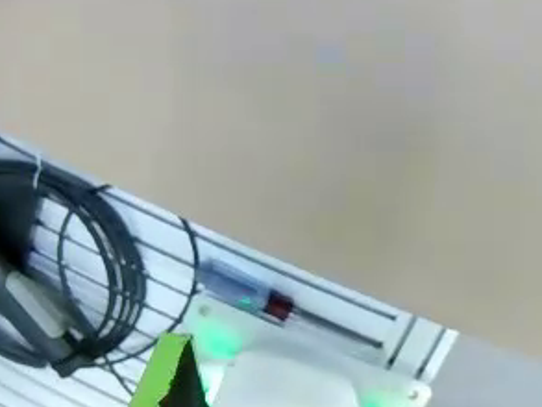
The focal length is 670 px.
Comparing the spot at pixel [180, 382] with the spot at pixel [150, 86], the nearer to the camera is the spot at pixel [180, 382].
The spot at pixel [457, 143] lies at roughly 0.409 m from the camera.
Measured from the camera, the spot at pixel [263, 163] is 0.432 m away.
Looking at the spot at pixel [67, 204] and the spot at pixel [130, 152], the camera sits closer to the spot at pixel [130, 152].
